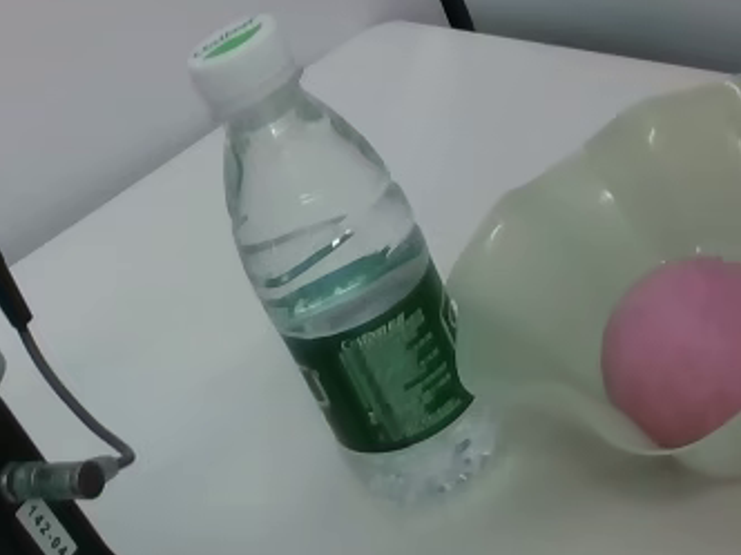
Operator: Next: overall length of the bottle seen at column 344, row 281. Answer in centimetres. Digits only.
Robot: 17.8
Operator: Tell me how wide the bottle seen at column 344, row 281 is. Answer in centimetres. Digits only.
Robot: 5.8
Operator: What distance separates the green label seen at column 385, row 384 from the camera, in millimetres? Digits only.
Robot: 458
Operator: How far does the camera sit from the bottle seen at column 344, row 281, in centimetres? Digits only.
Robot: 44.1
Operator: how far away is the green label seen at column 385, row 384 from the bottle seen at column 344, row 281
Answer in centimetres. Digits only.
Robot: 4.0
